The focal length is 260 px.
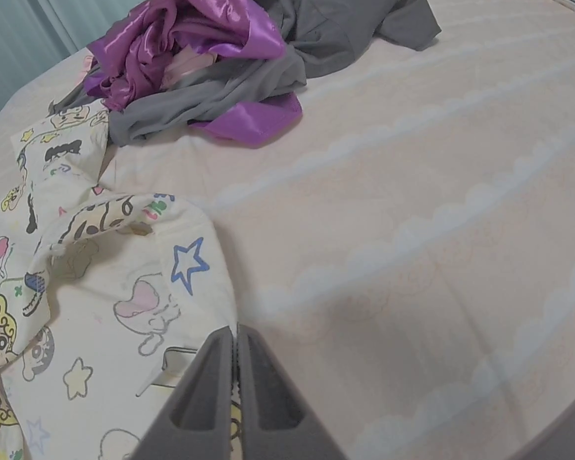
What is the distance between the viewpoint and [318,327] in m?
0.118

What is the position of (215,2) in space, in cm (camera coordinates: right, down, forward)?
(-4.0, -14.9, 12.5)

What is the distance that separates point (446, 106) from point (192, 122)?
21.4cm

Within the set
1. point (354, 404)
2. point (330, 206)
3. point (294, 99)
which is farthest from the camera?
point (294, 99)

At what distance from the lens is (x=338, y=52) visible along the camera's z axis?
0.224 m

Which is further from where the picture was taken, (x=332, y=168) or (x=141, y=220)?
(x=332, y=168)

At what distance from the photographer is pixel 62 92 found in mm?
374

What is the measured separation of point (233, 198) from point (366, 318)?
0.343 ft

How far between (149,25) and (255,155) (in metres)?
0.139

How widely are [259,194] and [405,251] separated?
0.091 metres

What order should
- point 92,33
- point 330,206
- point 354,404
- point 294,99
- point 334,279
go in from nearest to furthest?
1. point 354,404
2. point 334,279
3. point 330,206
4. point 294,99
5. point 92,33

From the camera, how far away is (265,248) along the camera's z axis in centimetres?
14.2

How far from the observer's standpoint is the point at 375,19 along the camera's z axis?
235mm

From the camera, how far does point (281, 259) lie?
138 millimetres

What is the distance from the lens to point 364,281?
12.7 centimetres

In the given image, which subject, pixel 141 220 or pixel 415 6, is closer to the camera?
pixel 141 220

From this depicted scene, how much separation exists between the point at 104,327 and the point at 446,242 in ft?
0.596

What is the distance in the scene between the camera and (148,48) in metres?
0.147

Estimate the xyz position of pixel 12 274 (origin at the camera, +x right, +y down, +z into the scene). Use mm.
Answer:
(-221, 46, 134)

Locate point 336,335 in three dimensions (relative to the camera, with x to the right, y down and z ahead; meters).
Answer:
(0.023, 0.048, 0.115)

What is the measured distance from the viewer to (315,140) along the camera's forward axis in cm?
18.3

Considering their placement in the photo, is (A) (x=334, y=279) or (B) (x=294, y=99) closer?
(A) (x=334, y=279)

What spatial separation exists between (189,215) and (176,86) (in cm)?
14.6
